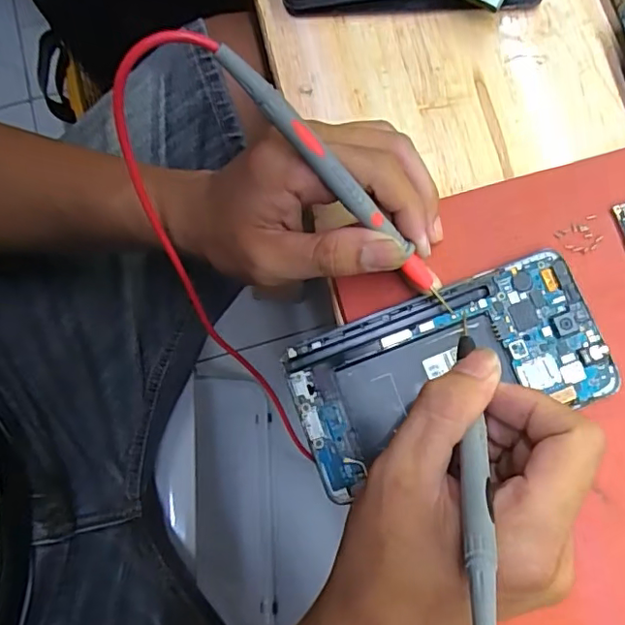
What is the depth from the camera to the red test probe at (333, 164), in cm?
23.2
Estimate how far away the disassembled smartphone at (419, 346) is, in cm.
27.0
